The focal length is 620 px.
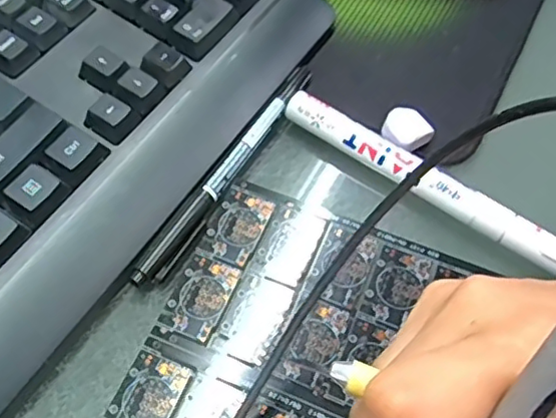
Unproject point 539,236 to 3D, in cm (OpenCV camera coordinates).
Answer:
(11.0, 1.2, 26.9)

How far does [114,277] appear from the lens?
0.822 ft

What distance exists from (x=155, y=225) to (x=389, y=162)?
109 millimetres

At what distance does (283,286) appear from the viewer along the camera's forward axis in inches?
10.17

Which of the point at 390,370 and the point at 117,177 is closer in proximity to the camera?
the point at 390,370

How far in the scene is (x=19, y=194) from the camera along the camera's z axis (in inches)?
9.54

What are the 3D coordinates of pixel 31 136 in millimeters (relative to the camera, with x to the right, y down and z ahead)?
(-103, -30, 256)

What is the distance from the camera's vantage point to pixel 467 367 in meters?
0.154

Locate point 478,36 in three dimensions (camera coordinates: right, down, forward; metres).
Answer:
(0.107, -0.093, 0.347)

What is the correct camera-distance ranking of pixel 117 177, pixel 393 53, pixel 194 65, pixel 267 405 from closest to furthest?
pixel 267 405
pixel 117 177
pixel 194 65
pixel 393 53

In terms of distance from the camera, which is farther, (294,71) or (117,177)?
(294,71)

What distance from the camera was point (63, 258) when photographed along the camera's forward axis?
0.243 metres

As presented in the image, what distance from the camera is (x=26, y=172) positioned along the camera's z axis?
24.8 cm

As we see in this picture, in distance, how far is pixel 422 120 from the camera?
0.989 feet

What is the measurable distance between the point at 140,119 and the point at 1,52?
6.9 centimetres

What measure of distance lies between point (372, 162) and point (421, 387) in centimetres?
15.4

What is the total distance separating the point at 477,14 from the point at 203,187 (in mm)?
196

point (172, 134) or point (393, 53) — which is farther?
point (393, 53)

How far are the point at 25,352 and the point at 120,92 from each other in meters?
0.119

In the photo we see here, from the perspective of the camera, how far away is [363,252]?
27.0 centimetres

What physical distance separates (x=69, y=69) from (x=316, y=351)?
168 millimetres

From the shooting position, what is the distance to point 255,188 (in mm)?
285

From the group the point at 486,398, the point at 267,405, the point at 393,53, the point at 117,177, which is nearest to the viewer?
the point at 486,398
